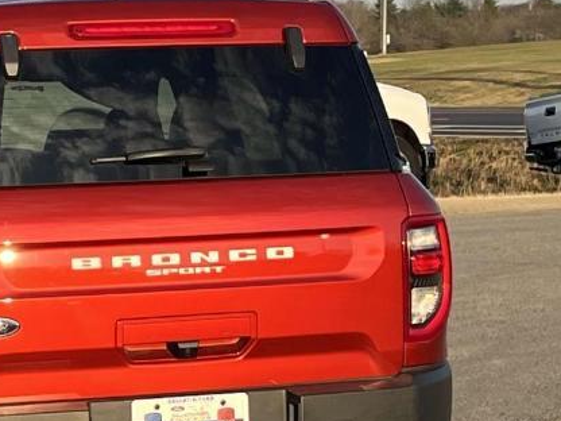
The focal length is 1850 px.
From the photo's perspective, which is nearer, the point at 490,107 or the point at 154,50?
the point at 154,50

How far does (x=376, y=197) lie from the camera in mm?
5699

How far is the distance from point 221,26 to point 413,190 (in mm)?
795

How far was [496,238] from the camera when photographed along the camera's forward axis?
1851cm

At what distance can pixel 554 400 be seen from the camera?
9980 millimetres

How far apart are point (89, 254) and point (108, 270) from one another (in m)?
0.07

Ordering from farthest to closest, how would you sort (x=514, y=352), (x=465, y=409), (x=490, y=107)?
(x=490, y=107) > (x=514, y=352) > (x=465, y=409)

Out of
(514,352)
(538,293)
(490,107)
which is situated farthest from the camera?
(490,107)

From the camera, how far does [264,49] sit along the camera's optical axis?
5.89 meters

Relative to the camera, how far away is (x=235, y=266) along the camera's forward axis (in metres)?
5.47

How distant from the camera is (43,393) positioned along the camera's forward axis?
17.5 feet

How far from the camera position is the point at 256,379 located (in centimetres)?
552

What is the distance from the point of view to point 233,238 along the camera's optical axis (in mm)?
5472

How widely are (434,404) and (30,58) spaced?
1641 millimetres

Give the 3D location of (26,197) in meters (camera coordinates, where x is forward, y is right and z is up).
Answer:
(5.38, -0.74, 0.04)

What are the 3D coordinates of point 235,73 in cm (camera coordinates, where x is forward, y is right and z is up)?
(584, -14, 43)

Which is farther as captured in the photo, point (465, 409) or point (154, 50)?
point (465, 409)

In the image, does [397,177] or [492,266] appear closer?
[397,177]

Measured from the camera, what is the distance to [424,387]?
5.73m

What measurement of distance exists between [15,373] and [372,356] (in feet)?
3.63

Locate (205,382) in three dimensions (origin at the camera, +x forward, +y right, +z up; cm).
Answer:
(546, -22, -51)

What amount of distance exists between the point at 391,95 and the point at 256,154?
57.3 ft

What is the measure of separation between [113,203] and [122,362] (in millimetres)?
467
